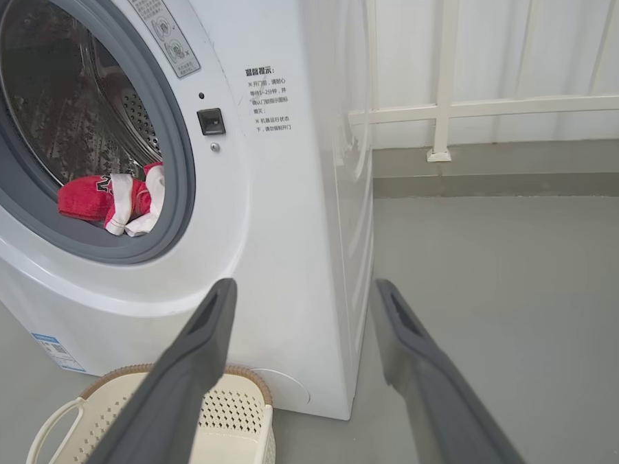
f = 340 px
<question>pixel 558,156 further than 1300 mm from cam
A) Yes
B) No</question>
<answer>B) No</answer>
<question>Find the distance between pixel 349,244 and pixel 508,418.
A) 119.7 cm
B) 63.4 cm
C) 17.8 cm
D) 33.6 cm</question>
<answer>D) 33.6 cm</answer>
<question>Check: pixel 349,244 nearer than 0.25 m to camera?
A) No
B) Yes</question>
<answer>A) No</answer>
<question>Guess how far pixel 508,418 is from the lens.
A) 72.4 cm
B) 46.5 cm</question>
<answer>B) 46.5 cm</answer>
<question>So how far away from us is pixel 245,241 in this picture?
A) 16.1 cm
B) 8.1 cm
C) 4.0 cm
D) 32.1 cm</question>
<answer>D) 32.1 cm</answer>
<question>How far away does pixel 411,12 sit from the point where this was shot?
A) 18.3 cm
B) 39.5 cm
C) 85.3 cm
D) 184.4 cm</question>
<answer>C) 85.3 cm</answer>
